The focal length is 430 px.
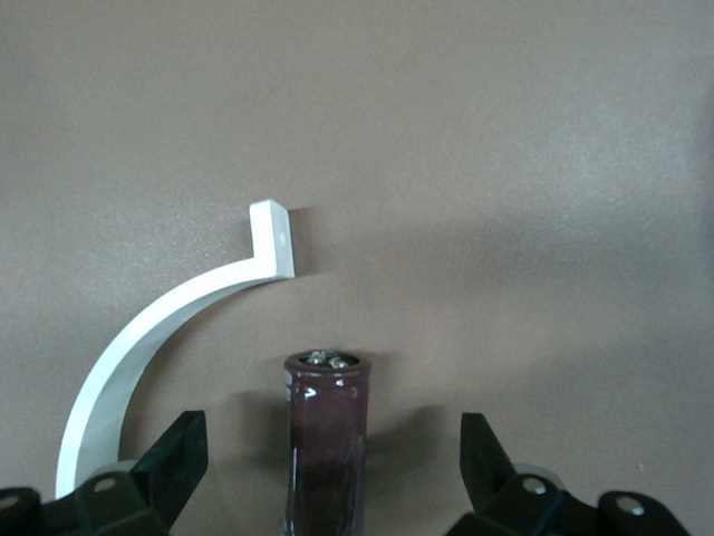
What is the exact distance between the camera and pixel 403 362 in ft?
0.535

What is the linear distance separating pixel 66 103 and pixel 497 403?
0.200 meters

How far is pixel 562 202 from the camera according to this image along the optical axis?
0.159 meters

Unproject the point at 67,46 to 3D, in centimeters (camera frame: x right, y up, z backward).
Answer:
(-11.1, 8.6, -16.3)

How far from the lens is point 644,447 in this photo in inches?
6.35

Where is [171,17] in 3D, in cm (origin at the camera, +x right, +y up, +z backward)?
(-7.1, 9.6, -16.1)

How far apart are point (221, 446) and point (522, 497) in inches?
4.50

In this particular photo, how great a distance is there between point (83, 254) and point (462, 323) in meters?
0.148

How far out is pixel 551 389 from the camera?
0.530 ft

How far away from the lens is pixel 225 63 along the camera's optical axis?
16.1cm

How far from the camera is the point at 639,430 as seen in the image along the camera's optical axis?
0.161 metres

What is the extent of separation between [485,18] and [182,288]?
0.473 ft

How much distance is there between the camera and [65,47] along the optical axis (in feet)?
0.535

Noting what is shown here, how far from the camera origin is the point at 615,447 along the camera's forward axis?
162 mm

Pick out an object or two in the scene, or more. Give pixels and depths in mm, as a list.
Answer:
- electrolytic capacitor [326,424]: 140 mm
- white curved strip [150,327]: 141 mm
